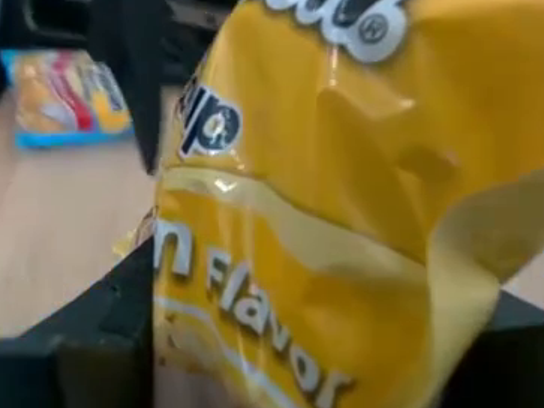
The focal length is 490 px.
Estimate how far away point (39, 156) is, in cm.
44.3
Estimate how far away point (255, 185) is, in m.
0.066
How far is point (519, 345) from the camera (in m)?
0.048
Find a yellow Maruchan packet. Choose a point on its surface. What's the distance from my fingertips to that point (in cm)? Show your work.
Where the fingertips would meet: pixel (254, 248), depth ≈ 10.9 cm
Yellow Maruchan packet: pixel (414, 117), depth ≈ 5.5 cm
Forward = object depth - fingertip depth = 5.5 - 10.9 = -5.4 cm
Right of the fingertips ≈ 1.3 cm
Down from the fingertips ≈ -2.4 cm
Distance = sqrt(forward^2 + right^2 + down^2) = sqrt((-5.4)^2 + 1.3^2 + (-2.4)^2) = 6.1 cm
